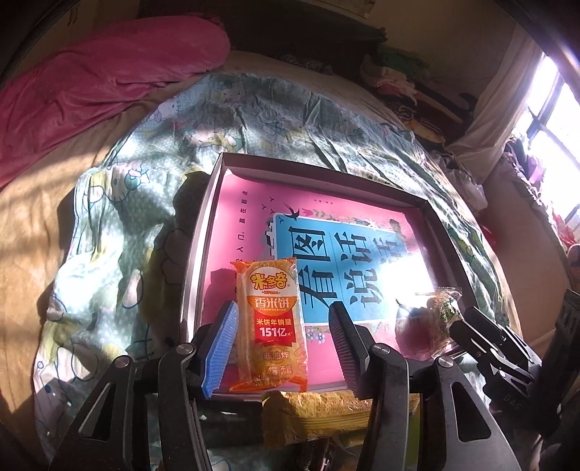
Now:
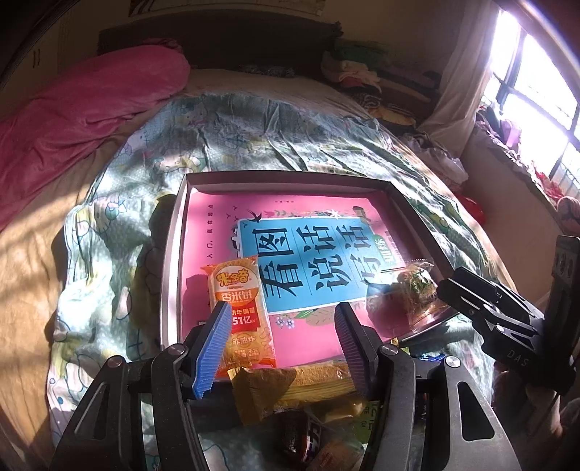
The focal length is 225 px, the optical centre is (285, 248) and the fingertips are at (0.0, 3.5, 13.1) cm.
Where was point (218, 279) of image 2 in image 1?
[252, 280]
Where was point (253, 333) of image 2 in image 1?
[287, 348]
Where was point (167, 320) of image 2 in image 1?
[186, 319]
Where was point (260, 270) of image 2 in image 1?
[297, 275]
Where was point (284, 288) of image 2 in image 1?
[317, 298]
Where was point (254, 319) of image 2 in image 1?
[290, 332]
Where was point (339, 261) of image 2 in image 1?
[374, 276]
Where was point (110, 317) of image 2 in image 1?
[115, 303]
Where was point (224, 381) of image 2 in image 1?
[250, 401]
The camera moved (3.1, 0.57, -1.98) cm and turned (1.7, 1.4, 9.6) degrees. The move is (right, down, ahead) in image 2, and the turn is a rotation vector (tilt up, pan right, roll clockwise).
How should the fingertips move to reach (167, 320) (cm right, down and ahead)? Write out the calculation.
In image 1: (186, 319)
Lens distortion: too large to triangulate
Depth by eye ~ 14.2 cm
Right of the camera ~ -8.7 cm
Down from the camera ~ 5.3 cm
From the fingertips = (right, down, depth) - fingertips = (-8.7, 5.3, 14.2) - (0.0, 3.5, 13.1) = (-8.7, 1.8, 1.1) cm
If I closed now, would that point be between the fingertips? no
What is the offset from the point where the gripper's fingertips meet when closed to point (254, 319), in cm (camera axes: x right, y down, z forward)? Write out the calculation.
In image 1: (290, 332)
Lens distortion: small
With the camera's turn undone = (290, 332) rotated by (-1.7, -1.4, -9.6) degrees = (299, 338)
Shift in x = 299 - 254 = 45 px
Pixels from centre = 299 - 285 = 14 px
Depth = (focal length * move right - pixels from centre * move ahead) / shift = (225 * 3.1 - 14 * (-1.98)) / 45 = (697.5 - (-27.72)) / 45 = 725.22 / 45 = 16.1 cm
Right of the camera ~ -2.3 cm
Down from the camera ~ 5.3 cm
From the fingertips = (right, down, depth) - fingertips = (-2.3, 5.3, 16.1) - (0.0, 3.5, 13.1) = (-2.3, 1.8, 3.0) cm
If I closed now, would that point be between the fingertips? no
